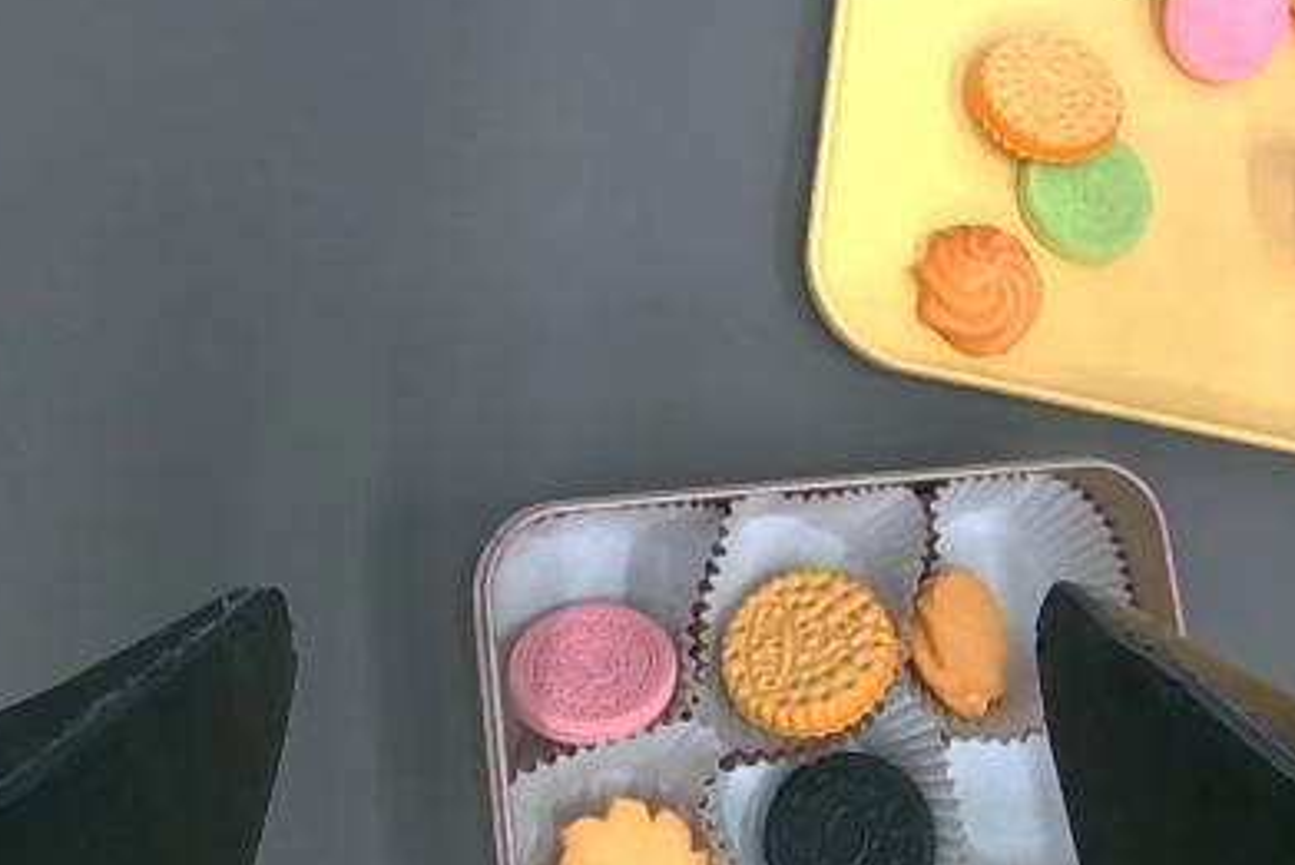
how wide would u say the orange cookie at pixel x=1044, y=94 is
5.0 centimeters
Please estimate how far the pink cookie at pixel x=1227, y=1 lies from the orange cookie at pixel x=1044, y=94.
8.1 centimeters
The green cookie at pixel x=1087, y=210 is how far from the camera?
41.1 centimeters
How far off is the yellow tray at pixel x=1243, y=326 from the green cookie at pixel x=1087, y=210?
6.7 centimeters
